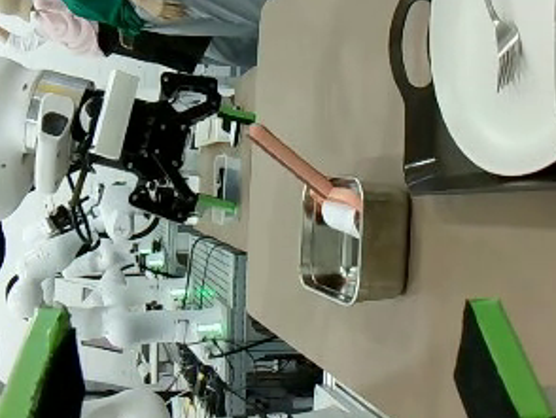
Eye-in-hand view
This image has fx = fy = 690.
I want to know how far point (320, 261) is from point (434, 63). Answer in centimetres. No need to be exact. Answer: 31
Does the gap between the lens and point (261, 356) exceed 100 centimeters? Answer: yes
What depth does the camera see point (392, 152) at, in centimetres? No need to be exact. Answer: 71
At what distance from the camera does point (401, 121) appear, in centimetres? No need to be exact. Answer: 69
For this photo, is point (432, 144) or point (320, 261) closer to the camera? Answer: point (432, 144)
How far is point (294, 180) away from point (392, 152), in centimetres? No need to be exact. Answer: 33
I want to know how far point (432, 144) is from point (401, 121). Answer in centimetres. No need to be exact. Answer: 9
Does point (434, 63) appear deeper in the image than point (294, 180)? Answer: no
